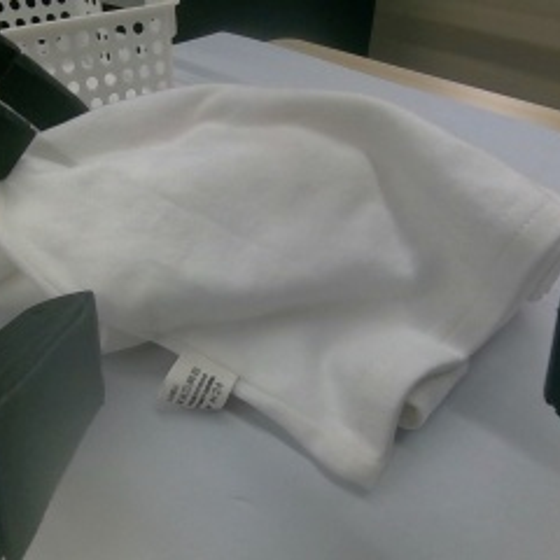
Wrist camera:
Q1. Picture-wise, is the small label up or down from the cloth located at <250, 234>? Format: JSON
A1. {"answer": "down"}

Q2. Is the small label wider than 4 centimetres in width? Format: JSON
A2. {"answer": false}

